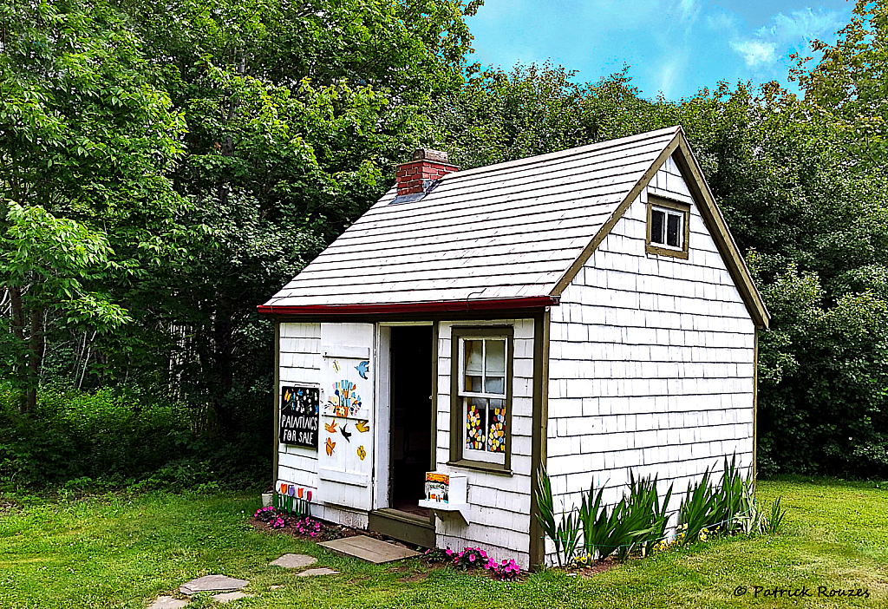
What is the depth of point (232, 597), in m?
6.883
